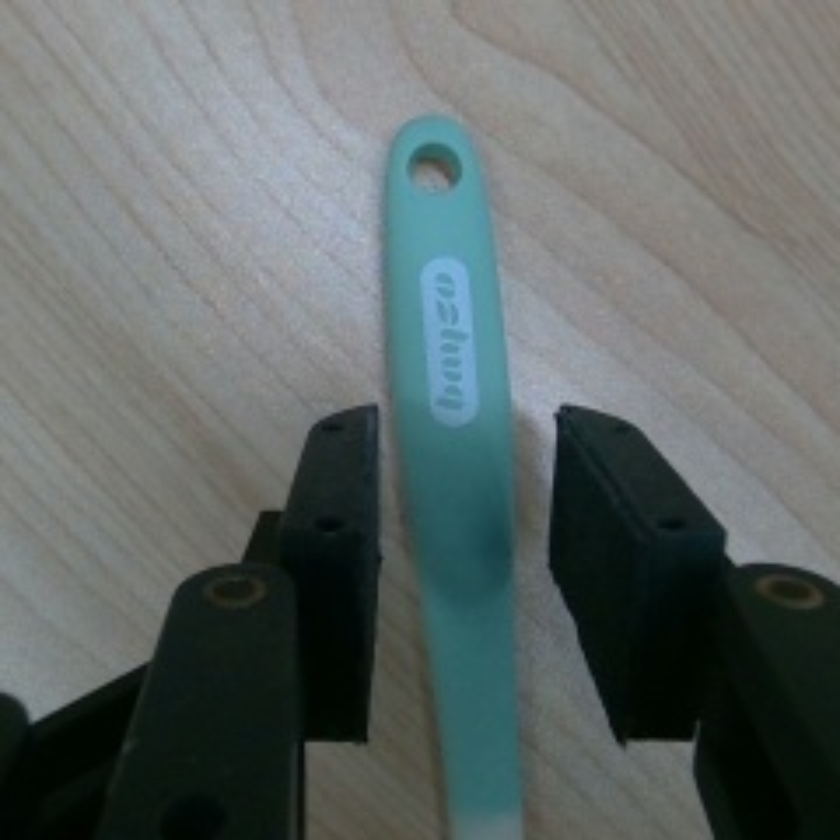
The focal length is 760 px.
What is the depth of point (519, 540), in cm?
12.0
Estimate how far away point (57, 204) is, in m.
0.116
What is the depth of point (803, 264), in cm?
12.3
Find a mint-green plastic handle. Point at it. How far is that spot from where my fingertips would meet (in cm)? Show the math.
Where the fingertips would meet: pixel (464, 478), depth: about 11.2 cm
Mint-green plastic handle: pixel (446, 313), depth: about 11.3 cm
Forward = object depth - fingertip depth = 11.3 - 11.2 = 0.1 cm
Right of the fingertips: about -0.3 cm
Down from the fingertips: about -2.4 cm
Distance = sqrt(forward^2 + right^2 + down^2) = sqrt(0.1^2 + (-0.3)^2 + (-2.4)^2) = 2.4 cm
